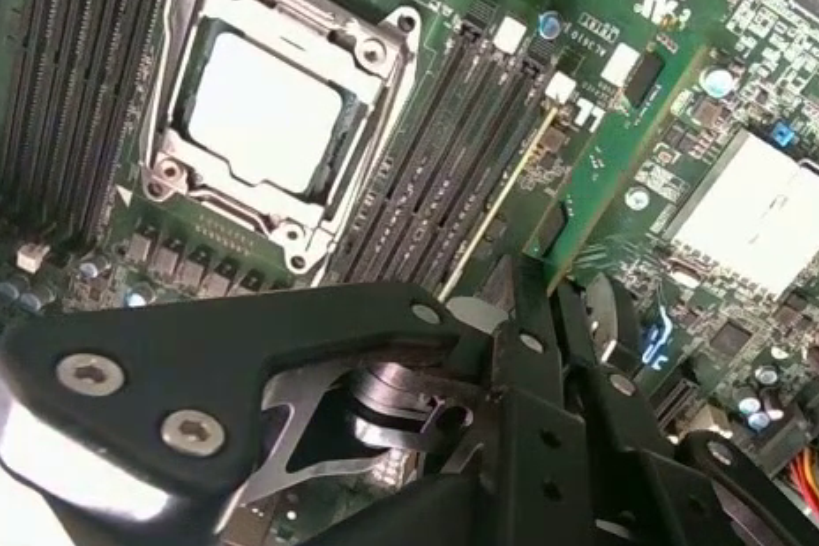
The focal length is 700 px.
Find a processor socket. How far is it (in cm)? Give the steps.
Pixel: (281, 92)
Endpoints: (162, 48), (381, 155)
Apparent size = √((381 − 162)² + (155 − 48)²) = 244 px
True size ≈ 7.7 cm
Depth = focal length × true size / apparent size = 700 × 7.7 / 244 = 22.1 cm
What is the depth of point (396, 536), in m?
0.078
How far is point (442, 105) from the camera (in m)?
0.225
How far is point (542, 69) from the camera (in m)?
0.211
